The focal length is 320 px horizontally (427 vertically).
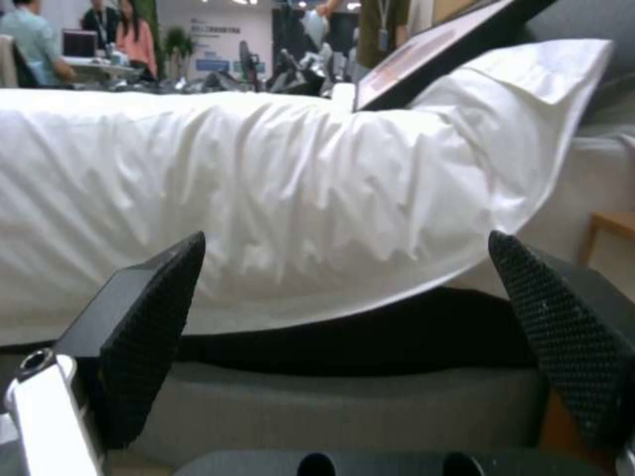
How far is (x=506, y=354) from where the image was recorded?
648 mm

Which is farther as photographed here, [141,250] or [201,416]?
[201,416]

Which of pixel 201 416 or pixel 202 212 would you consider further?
pixel 201 416

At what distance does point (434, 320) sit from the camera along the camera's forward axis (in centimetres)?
59.9

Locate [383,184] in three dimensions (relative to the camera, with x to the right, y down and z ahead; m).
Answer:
(0.097, -0.062, 0.487)

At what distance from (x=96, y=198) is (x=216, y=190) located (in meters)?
0.182

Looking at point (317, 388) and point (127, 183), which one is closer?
point (127, 183)

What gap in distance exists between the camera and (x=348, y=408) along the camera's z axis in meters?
0.602

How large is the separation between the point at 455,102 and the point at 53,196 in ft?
2.070

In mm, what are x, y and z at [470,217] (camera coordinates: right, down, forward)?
(217, -24, 461)

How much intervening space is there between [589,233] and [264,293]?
1.823ft

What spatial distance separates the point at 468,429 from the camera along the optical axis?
2.189 feet

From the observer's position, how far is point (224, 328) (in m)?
0.545

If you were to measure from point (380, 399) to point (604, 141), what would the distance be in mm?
512

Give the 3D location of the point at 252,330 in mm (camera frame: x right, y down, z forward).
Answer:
(-112, 115, 543)

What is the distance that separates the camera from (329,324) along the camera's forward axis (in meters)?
0.574

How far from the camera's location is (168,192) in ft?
1.622

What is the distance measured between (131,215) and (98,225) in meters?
0.054

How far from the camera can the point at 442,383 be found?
636mm

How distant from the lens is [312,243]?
0.496 metres

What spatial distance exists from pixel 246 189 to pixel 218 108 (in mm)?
106
